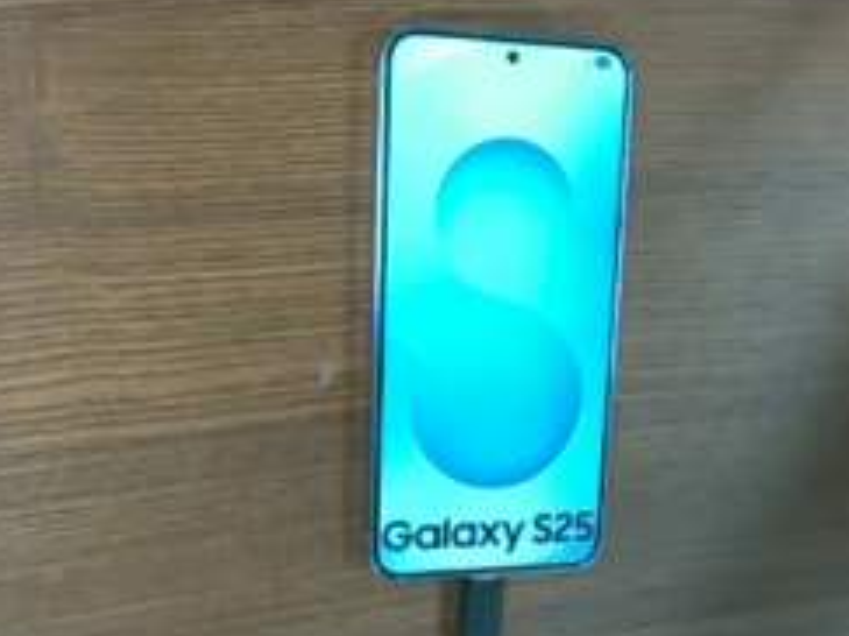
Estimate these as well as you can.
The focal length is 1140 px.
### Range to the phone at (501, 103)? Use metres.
0.298 metres

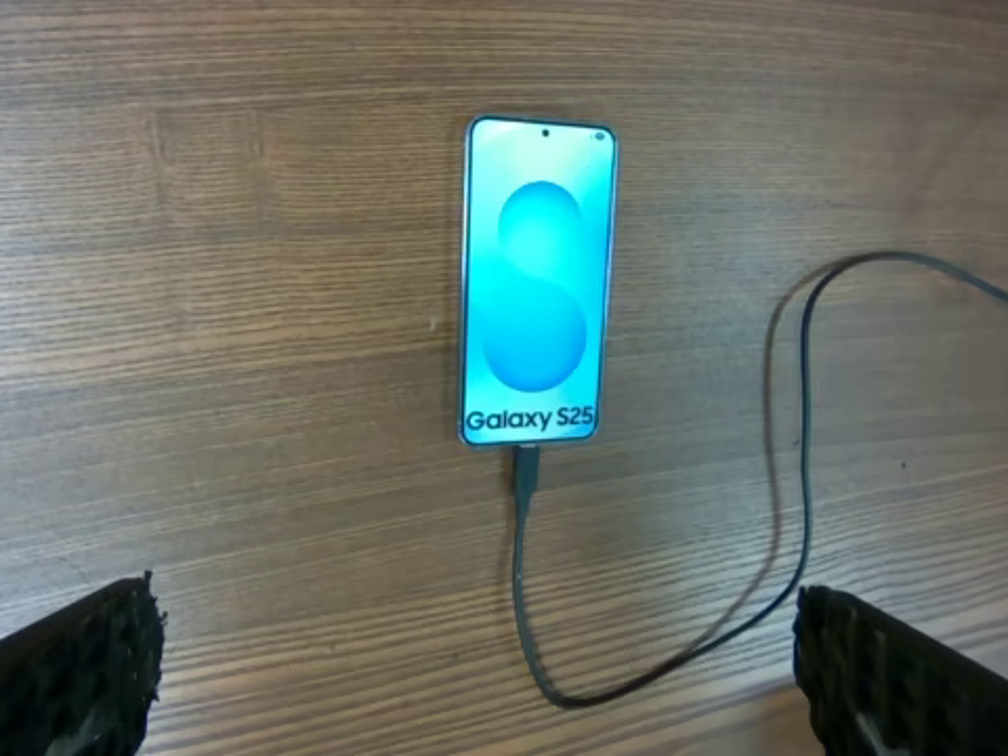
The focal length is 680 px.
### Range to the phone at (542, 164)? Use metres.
0.298 metres

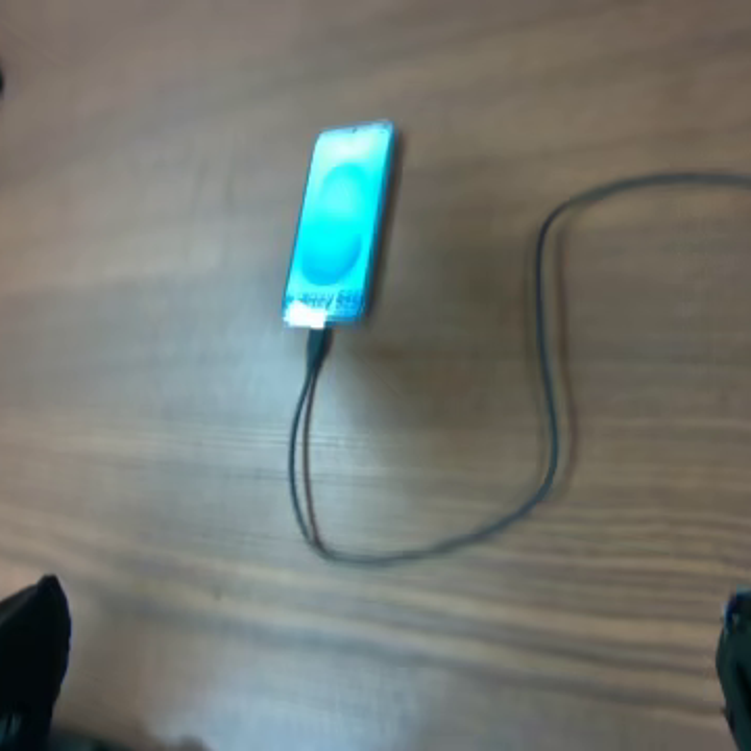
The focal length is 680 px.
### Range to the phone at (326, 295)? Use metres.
0.472 metres

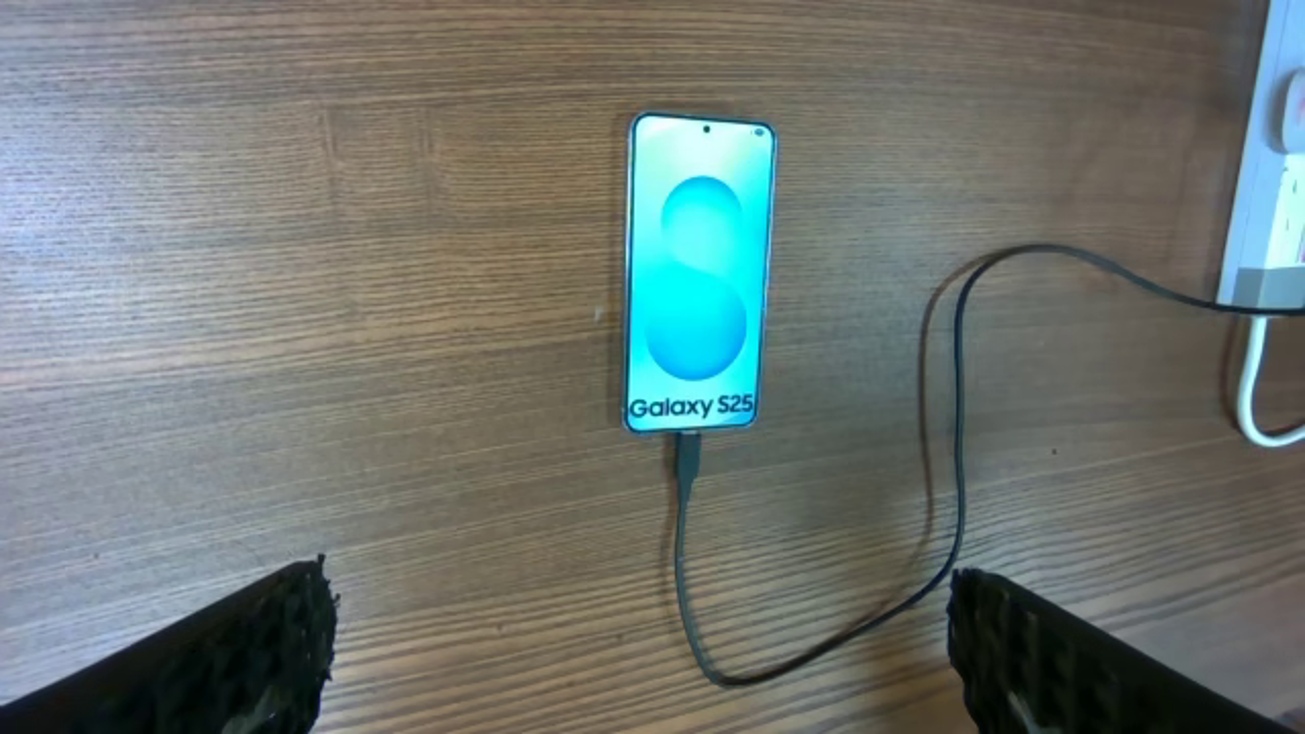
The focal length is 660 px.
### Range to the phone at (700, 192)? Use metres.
0.301 metres

